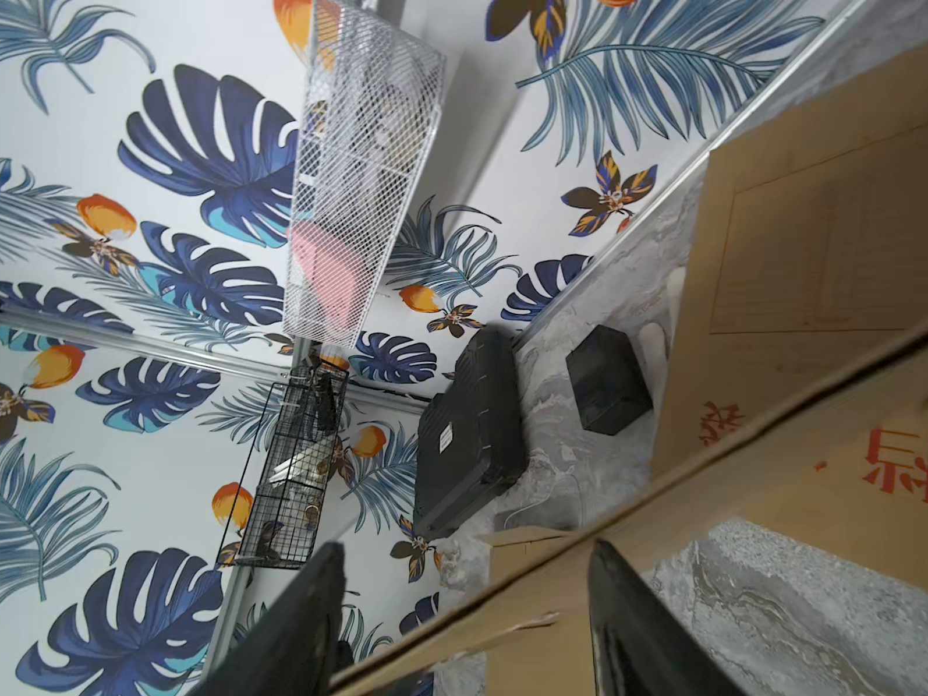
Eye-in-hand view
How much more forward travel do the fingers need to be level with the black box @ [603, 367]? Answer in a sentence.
Depth-wise, along the approach, the black box @ [603, 367] lies in front of the fingers by 33.4 cm.
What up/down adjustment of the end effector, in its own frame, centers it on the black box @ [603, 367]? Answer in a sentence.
In gripper coordinates, the vertical correction needed to align with the black box @ [603, 367] is 14.0 cm down.
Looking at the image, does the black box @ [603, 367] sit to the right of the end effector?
yes
